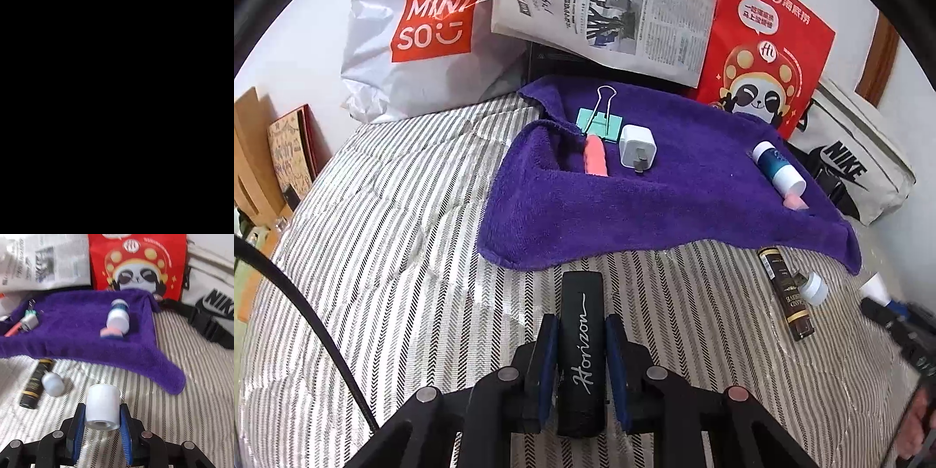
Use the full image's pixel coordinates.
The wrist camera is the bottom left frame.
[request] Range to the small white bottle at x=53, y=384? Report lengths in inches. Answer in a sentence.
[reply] The small white bottle at x=53, y=384 sits 6.1 inches from the camera.
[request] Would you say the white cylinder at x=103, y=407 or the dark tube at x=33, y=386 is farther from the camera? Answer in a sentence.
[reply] From the camera's viewpoint, the farther of the white cylinder at x=103, y=407 and the dark tube at x=33, y=386 is the dark tube.
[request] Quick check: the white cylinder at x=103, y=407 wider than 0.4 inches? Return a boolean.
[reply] True
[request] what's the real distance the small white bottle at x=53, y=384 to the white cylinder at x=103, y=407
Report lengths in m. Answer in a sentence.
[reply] The distance separating the small white bottle at x=53, y=384 and the white cylinder at x=103, y=407 is roughly 0.078 meters.
